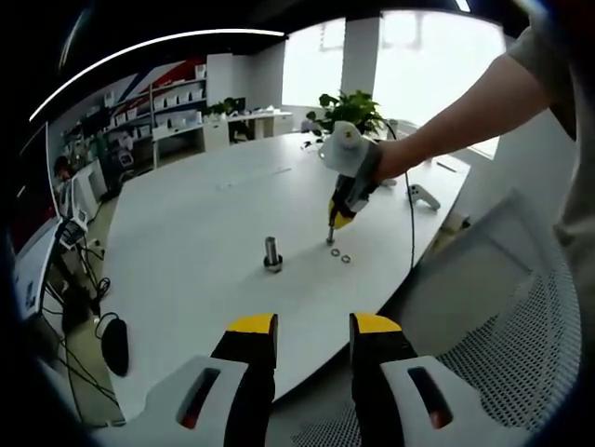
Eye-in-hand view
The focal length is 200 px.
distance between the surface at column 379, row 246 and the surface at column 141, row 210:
759 mm
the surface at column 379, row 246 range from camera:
428 mm
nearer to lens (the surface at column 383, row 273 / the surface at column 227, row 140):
The surface at column 383, row 273
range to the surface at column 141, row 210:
498 mm
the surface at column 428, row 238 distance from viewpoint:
458 mm
